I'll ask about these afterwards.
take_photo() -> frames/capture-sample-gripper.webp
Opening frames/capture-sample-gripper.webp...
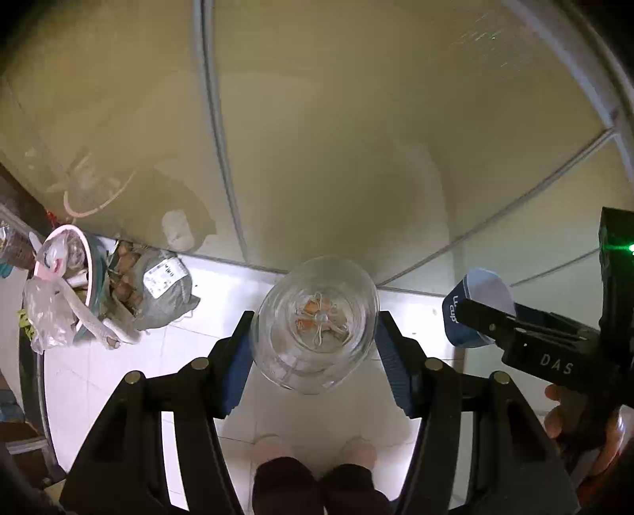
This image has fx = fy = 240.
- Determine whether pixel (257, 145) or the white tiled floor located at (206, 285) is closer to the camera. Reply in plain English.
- pixel (257, 145)
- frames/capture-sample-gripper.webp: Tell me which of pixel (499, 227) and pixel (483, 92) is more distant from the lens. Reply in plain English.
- Pixel (499, 227) is further away.
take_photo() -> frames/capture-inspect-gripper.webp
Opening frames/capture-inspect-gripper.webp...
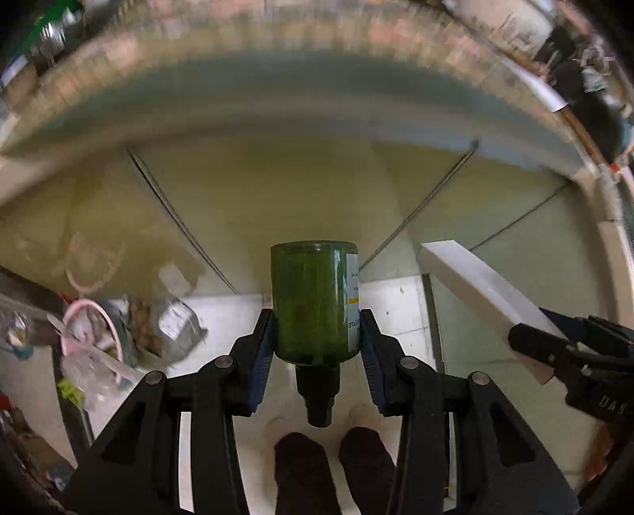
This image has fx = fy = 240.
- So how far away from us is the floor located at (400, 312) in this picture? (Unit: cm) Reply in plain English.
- Looks like 85.6 centimetres.
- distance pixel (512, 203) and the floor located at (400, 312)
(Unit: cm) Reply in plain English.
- About 60.3 centimetres, straight-line.
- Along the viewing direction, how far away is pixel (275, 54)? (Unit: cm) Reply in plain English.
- Roughly 9.7 centimetres.
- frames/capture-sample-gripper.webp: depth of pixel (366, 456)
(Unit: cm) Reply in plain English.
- Close to 49.9 centimetres.
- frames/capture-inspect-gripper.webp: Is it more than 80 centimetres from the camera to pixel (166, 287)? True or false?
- False.
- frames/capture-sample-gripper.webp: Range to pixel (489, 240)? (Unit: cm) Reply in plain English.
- I'd say 31.5 centimetres.
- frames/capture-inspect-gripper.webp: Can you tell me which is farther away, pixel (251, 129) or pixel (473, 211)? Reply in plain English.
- Looks like pixel (473, 211).
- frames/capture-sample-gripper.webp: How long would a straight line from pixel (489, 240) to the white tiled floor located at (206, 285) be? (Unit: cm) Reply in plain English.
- approx 66.1 centimetres
